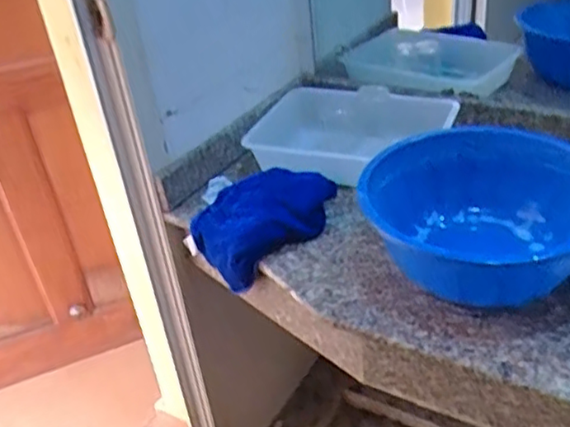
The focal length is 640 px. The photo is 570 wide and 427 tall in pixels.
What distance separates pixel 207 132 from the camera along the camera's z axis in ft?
3.564

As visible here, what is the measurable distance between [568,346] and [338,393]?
840 mm

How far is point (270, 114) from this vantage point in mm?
1125

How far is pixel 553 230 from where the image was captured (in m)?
0.827

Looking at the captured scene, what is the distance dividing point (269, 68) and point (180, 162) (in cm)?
32.4

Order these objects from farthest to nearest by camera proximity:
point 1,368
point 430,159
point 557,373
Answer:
point 1,368, point 430,159, point 557,373

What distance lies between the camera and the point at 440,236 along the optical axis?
0.877m

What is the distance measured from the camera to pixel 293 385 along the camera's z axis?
145.5 centimetres

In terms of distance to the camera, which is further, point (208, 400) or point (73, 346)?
point (73, 346)

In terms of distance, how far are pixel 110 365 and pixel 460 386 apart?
1060 millimetres

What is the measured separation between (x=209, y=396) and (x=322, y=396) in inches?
10.71

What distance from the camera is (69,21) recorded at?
0.961 m

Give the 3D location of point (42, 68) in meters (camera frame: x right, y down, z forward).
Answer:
(-0.435, -0.262, 1.170)

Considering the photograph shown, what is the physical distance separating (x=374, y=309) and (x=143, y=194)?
52.3 cm

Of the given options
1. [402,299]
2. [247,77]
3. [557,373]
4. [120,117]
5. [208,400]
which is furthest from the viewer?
[208,400]

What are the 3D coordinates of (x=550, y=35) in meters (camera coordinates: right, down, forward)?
(0.537, -0.361, 1.272)

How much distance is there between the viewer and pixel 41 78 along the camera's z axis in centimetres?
117.9

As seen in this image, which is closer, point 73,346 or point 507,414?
point 507,414

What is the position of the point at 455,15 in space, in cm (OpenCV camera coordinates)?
(55.1, -64.1, 204.5)

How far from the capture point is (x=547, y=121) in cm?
102.7

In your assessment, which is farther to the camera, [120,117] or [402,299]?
[120,117]

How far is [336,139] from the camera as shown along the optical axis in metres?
1.109

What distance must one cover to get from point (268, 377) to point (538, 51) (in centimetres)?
90.0
